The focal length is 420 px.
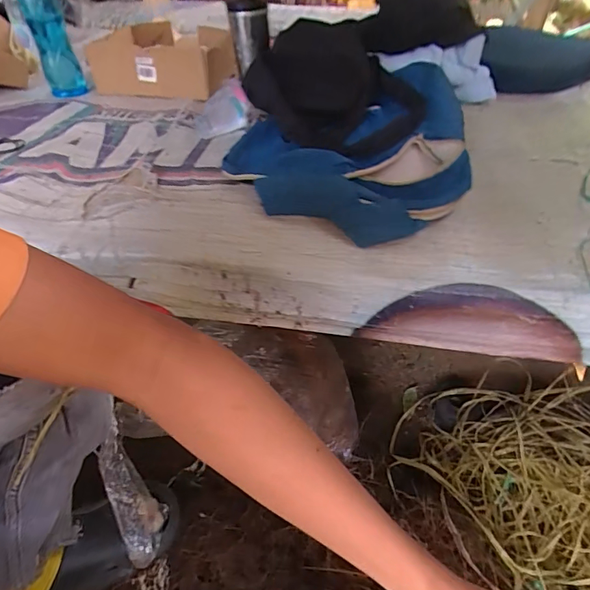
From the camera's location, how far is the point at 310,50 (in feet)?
2.373

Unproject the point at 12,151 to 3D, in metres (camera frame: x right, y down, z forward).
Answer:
(-0.467, -0.238, 0.688)

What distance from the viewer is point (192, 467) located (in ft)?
2.219

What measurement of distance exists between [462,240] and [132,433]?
1.720 feet

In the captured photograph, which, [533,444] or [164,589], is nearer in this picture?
[164,589]

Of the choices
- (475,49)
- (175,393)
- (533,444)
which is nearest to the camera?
(175,393)

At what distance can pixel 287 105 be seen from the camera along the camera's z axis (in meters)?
0.671

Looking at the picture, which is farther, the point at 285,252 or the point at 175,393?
the point at 285,252

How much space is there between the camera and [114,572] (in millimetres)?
555

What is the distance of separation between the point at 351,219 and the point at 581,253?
0.286 meters

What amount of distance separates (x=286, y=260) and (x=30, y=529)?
0.401m

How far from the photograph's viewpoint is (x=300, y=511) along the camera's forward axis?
0.289m

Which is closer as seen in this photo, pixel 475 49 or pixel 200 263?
pixel 200 263

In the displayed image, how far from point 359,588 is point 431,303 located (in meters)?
0.327

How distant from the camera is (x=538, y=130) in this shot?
78.0 centimetres

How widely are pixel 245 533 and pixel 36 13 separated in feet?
3.222

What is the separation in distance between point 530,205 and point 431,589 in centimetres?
51.3

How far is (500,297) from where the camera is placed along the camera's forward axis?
0.480 m

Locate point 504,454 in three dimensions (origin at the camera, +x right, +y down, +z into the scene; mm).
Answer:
(322, 245, 639)

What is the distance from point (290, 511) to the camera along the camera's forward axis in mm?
293

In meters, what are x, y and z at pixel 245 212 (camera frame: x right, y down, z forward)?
(-0.070, -0.116, 0.588)

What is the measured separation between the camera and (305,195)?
0.581 meters

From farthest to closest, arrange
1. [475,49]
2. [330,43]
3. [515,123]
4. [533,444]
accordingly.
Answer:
[475,49]
[515,123]
[330,43]
[533,444]
